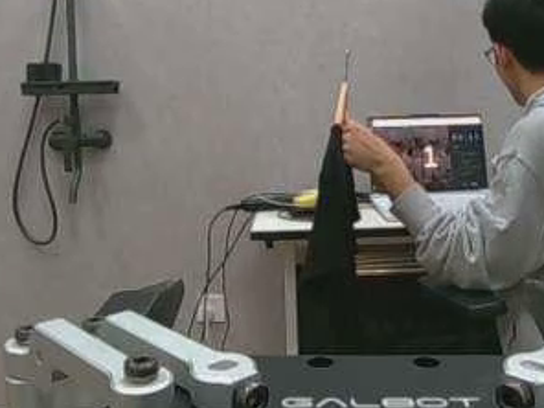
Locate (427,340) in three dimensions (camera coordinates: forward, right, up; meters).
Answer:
(2.096, 0.449, -0.390)

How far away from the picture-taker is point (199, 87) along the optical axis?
2.262 meters

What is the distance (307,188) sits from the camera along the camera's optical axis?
2.289 meters

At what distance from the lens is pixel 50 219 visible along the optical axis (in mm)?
2350

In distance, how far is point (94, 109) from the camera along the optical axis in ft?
7.511

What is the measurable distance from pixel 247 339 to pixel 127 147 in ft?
2.347

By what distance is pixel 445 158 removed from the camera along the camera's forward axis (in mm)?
2069

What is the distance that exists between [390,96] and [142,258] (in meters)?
0.938

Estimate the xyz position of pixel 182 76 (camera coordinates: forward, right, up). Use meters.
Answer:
(2.259, -0.275, 0.402)

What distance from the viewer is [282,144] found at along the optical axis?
2278 mm

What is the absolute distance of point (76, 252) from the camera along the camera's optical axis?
2365 mm

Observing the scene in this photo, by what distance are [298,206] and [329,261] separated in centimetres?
76.9

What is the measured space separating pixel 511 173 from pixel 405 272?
2.157ft

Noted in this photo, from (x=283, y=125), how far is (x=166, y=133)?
1.215ft

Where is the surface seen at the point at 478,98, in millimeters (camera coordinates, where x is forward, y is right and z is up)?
(2220, 653, 332)

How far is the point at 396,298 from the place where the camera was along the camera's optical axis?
2134 mm

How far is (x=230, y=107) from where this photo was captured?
226.8 cm

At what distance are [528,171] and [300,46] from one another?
1.162 meters
